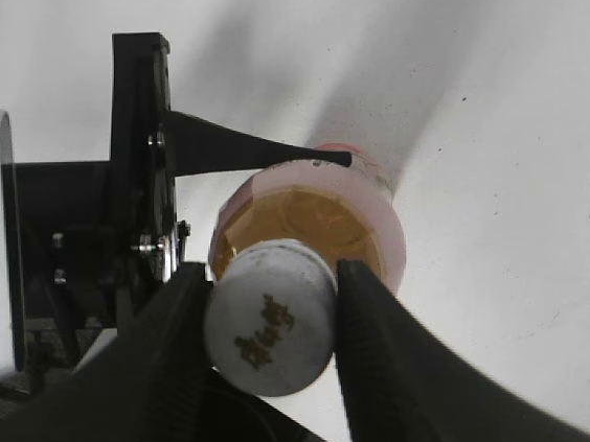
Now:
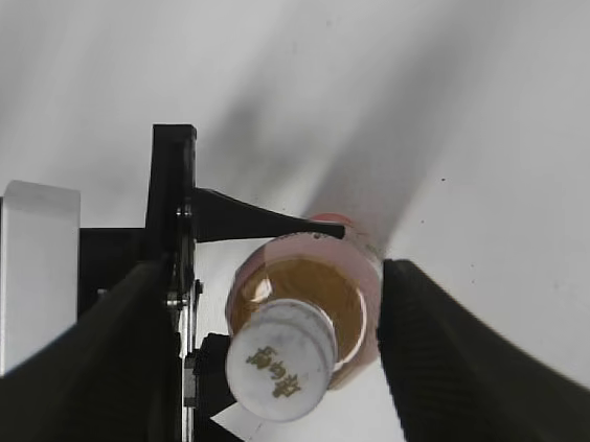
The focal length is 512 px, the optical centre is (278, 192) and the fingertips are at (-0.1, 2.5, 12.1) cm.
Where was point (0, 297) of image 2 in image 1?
out of view
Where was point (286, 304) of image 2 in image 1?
[274, 250]
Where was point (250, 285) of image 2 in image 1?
[235, 225]
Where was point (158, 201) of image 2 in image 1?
[124, 128]
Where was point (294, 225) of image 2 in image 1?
[290, 153]
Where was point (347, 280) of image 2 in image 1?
[354, 216]
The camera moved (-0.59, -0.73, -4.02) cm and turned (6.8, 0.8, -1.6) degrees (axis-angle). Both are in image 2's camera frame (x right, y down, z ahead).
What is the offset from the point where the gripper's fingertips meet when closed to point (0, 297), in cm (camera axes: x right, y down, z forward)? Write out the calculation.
In image 1: out of view, so can't triangulate
Estimated depth ≈ 16.1 cm
Right of the camera = (x - centre x) · depth / focal length = (0 - 278) · 16.1 / 512 = -8.7 cm
Down from the camera = (y - centre y) · depth / focal length = (297 - 192) · 16.1 / 512 = 3.3 cm
From the fingertips = (right, down, depth) - fingertips = (-8.7, 3.3, 16.1) - (-0.1, 2.5, 12.1) = (-8.6, 0.8, 4.0) cm
Is that point where the fingertips would close? no
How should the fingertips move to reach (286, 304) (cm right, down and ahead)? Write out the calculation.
In image 1: (274, 250)
Lens distortion: small
Corrected for the turn = (274, 250) rotated by (-6.8, -0.8, 1.6) degrees = (264, 312)
Disparity in x = 264 - 286 = -22 px
Pixels from centre = 264 - 278 = -14 px
Depth = (focal length · move right - pixels from centre · move ahead) / disparity = (512 · (-0.59) - (-14) · (-4.02)) / (-22) = (-302.08 - 56.28) / (-22) = -358.36 / (-22) = 16.3 cm
Right of the camera = (x - centre x) · depth / focal length = (286 - 278) · 16.3 / 512 = 0.3 cm
Down from the camera = (y - centre y) · depth / focal length = (304 - 192) · 16.3 / 512 = 3.6 cm
From the fingertips = (right, down, depth) - fingertips = (0.3, 3.6, 16.3) - (-0.1, 2.5, 12.1) = (0.4, 1.1, 4.2) cm
Is that point where the fingertips would close? no
